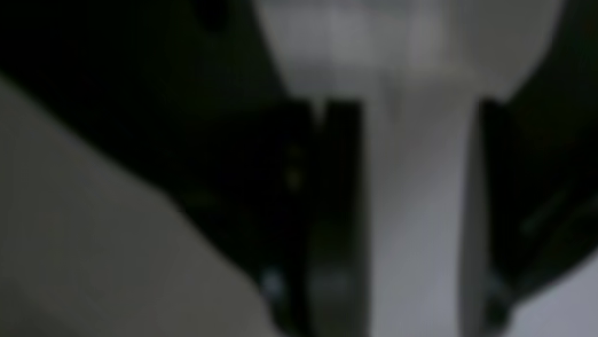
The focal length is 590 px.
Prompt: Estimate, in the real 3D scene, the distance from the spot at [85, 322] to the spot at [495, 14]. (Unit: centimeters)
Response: 14.6

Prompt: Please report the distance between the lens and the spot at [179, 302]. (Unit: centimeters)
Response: 15.4

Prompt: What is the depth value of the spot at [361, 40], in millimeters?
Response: 177

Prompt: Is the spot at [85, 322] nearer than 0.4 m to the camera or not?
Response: yes

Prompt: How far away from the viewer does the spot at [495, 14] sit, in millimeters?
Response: 188

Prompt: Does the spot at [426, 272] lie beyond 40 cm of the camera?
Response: no

